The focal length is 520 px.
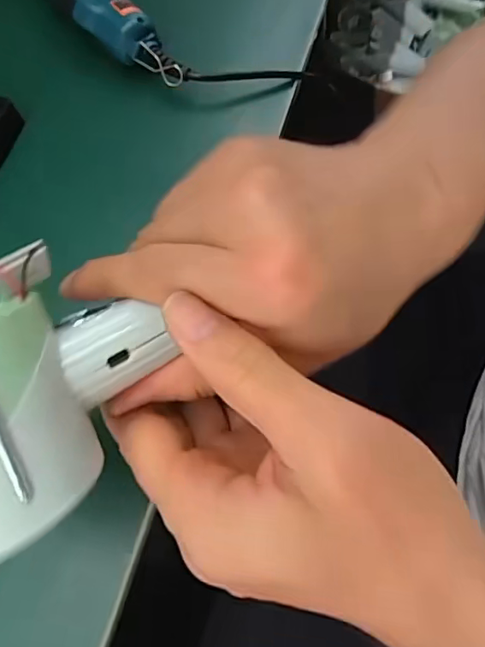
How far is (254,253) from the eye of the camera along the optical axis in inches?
6.17

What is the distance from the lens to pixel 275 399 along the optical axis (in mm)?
155

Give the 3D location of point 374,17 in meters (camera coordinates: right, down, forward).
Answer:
(0.246, -0.568, 0.909)

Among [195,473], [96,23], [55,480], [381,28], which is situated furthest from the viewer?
[381,28]

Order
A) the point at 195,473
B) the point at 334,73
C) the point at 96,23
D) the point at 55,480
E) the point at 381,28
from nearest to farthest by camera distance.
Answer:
the point at 55,480
the point at 195,473
the point at 96,23
the point at 334,73
the point at 381,28

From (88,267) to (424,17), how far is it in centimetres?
106.8

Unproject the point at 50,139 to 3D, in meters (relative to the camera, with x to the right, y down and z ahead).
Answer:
(-0.132, -0.125, 0.329)

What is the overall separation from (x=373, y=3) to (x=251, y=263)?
98.9 centimetres

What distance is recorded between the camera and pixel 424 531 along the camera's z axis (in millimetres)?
157

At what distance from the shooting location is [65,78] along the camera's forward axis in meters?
0.331

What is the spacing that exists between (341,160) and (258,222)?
0.241ft

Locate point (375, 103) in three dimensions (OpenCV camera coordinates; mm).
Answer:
(201, -333, 761)

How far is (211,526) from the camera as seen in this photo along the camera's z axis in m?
0.163

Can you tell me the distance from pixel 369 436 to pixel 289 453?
0.023 m

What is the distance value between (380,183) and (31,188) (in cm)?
23.3

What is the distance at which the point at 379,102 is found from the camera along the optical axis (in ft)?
2.495

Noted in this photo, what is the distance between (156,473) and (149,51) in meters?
0.265

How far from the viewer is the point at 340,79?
74.4 centimetres

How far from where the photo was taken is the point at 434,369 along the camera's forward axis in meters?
0.395

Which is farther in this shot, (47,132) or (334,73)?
(334,73)

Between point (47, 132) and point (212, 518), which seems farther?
point (47, 132)

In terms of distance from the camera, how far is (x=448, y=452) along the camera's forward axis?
388mm
